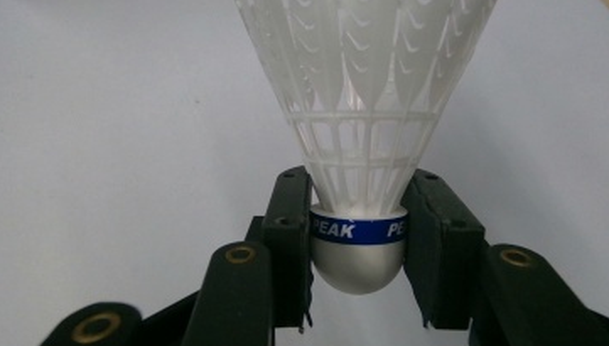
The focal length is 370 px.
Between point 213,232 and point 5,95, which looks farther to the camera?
point 5,95

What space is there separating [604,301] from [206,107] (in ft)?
0.734

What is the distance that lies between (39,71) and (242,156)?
5.53 inches

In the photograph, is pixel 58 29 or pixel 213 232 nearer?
pixel 213 232

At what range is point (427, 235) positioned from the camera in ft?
0.255

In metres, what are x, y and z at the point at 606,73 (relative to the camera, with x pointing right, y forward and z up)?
(0.172, 0.199, 0.057)

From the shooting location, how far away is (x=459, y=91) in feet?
0.664

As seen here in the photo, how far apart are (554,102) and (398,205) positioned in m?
0.163

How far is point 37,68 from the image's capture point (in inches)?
8.98

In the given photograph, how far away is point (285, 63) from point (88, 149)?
17.7 cm

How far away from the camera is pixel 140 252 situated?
7.42 inches

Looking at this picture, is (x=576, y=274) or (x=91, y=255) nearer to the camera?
(x=576, y=274)

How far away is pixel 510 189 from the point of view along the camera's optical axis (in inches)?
7.25

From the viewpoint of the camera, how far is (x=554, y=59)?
0.204 m

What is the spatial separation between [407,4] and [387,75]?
1.3 centimetres

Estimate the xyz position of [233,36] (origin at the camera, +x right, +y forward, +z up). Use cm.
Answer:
(-4.3, 22.4, 8.3)

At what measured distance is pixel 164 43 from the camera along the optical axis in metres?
0.227

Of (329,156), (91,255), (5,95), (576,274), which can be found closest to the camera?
(329,156)

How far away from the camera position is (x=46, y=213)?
199mm

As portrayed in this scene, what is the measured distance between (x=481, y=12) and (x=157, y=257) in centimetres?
17.5

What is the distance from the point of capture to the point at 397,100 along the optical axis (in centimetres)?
7.4

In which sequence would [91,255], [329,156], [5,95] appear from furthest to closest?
[5,95], [91,255], [329,156]

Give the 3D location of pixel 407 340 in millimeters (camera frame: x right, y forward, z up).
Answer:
(47, 165, -76)
